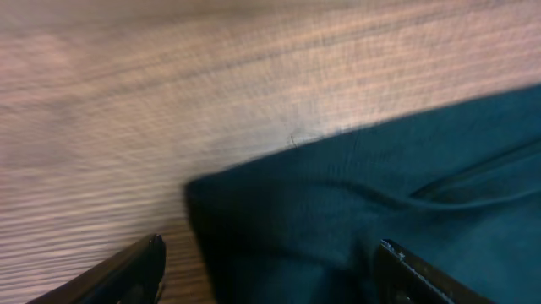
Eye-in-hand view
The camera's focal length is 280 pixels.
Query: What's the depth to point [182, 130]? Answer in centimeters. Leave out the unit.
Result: 14.0
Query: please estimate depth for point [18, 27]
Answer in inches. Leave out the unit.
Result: 6.1
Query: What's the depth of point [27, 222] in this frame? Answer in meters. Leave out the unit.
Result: 0.124
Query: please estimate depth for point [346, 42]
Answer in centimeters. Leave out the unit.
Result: 15.8
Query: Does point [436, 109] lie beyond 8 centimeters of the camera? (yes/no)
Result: yes
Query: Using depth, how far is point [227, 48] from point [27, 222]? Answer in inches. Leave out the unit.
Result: 5.1
